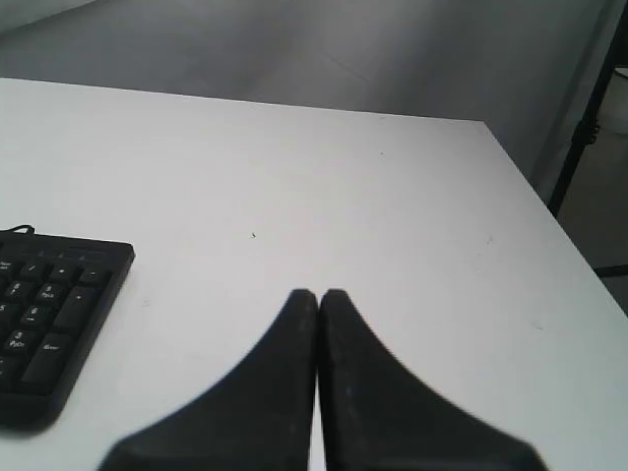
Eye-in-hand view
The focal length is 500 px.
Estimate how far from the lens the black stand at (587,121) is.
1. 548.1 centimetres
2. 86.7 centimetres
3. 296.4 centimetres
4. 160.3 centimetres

2. 86.7 centimetres

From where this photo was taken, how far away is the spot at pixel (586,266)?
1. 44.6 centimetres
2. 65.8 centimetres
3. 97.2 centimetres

1. 44.6 centimetres

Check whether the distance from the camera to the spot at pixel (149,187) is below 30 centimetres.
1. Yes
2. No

2. No

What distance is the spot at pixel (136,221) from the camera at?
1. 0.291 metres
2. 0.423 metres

2. 0.423 metres

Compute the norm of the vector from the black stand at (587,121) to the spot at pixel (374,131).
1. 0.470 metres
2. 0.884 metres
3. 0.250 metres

1. 0.470 metres

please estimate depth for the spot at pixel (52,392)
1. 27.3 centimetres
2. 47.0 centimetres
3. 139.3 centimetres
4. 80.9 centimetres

1. 27.3 centimetres

